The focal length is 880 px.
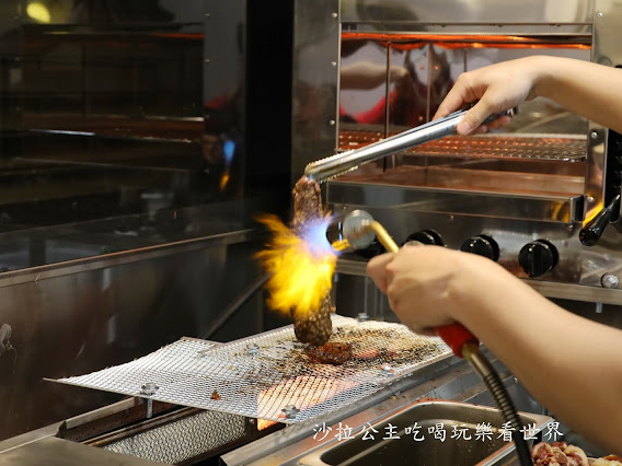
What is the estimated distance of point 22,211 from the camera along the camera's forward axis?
231 cm

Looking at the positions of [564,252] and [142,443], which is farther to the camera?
[564,252]

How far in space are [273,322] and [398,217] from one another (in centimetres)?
75

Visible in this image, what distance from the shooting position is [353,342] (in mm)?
2191

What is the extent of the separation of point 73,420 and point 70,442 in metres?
0.09

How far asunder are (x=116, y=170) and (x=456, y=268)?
1.84 metres

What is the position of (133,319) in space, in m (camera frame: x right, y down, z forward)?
(-0.55, 0.27, 2.71)

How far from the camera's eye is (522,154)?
2669mm

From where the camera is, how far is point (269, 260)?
3.35 metres

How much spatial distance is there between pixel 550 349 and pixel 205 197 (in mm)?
2263

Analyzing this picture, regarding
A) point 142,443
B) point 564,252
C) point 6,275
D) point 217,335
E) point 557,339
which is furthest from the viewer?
point 217,335

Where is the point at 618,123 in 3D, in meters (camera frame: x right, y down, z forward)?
(0.50, -0.18, 1.45)

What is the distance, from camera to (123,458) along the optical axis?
1.55 meters

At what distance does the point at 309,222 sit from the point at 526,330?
120 cm

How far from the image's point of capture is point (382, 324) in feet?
7.87

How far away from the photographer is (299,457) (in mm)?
1537

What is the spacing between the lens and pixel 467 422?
6.09 ft

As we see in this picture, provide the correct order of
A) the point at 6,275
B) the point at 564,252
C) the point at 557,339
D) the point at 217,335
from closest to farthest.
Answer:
the point at 557,339, the point at 6,275, the point at 564,252, the point at 217,335

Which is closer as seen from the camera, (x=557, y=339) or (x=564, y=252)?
(x=557, y=339)

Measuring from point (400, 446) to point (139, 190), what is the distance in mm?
1317

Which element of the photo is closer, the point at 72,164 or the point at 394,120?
the point at 72,164

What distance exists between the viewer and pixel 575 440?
7.78 feet

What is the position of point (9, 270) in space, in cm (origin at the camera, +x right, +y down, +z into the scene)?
(-76, 10, 221)
